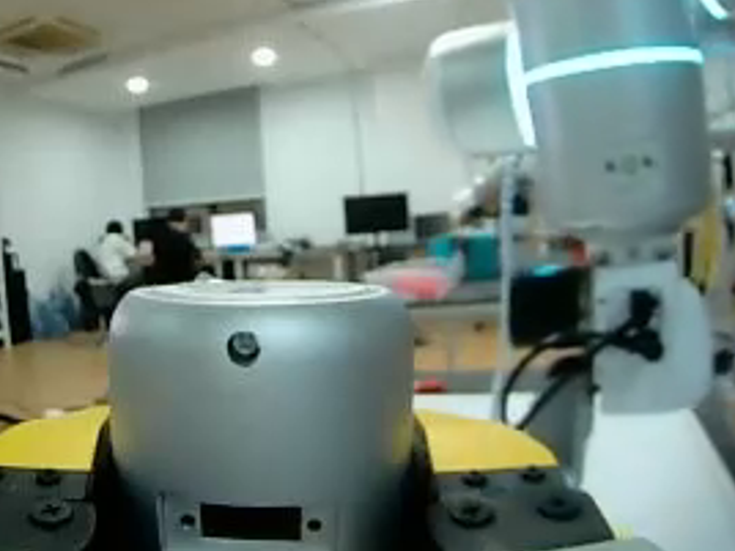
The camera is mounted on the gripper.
### Can you measure the surface at <722, 335> to the surface at <333, 75>?
[1] 7.5 ft [2] 26.5 ft [3] 14.1 ft
[3]

### Work out how far the surface at <656, 429> is from the camera's viewpoint.
[1] 12.9 ft [2] 6.7 ft [3] 3.5 ft [4] 1.8 ft
[4]

### Measure how much further back the surface at <58, 267> is relative to the surface at <722, 335>.
[1] 17.6 ft [2] 10.5 ft
[2]

